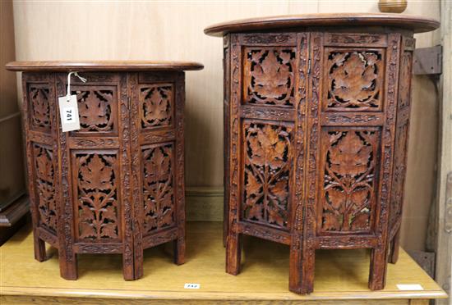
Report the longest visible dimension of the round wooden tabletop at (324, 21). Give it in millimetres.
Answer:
433 millimetres
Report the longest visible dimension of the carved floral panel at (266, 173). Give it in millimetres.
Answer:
203 millimetres
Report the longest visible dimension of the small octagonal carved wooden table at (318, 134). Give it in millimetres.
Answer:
550 millimetres
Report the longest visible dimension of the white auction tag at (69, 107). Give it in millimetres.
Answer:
116 millimetres
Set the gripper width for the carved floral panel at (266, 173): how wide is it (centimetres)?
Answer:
9.5 centimetres
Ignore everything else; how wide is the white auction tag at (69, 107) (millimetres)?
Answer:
36 millimetres
